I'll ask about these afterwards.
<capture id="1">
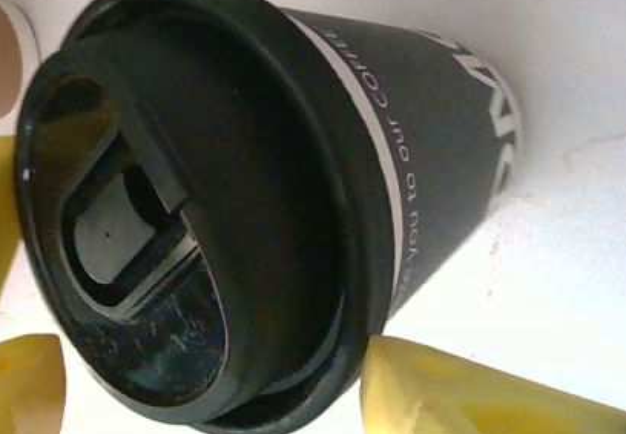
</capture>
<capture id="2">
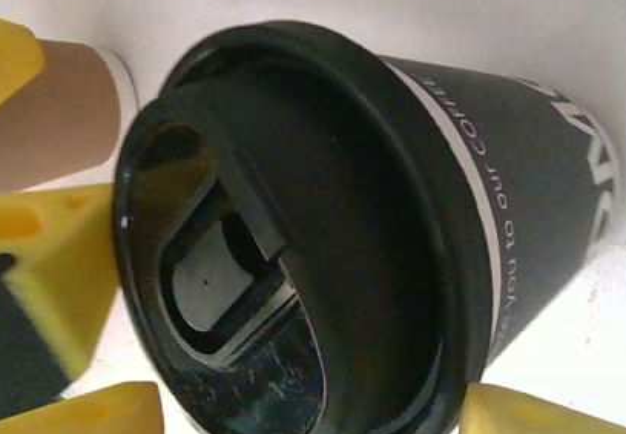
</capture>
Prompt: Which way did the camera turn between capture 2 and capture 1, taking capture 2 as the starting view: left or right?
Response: Right.

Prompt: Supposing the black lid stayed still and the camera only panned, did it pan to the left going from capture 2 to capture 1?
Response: No.

